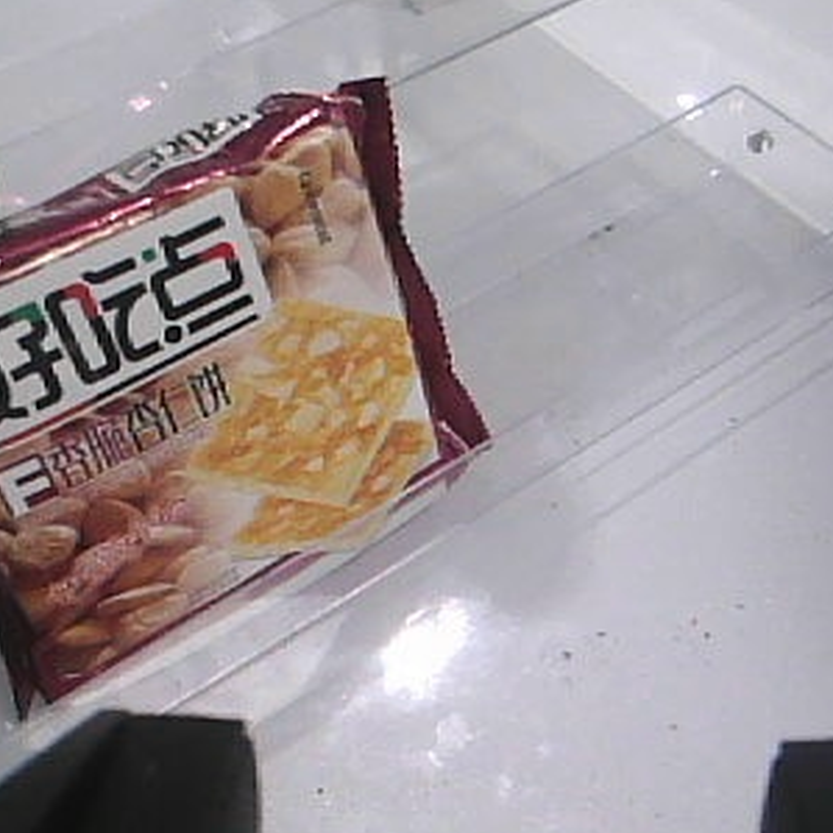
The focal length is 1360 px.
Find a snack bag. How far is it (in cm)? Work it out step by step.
Position in the image: (171, 385)
Opposite edges: (79, 186), (278, 582)
Size in pixels = √((278 - 79)² + (582 - 186)²) = 443 px
Physical size ≈ 11.5 cm
Distance from the camera = focal length · physical size / size in pixels = 1360 · 11.5 / 443 = 35.3 cm
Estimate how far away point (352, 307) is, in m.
0.351
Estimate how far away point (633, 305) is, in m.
0.471
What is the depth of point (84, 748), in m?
0.104
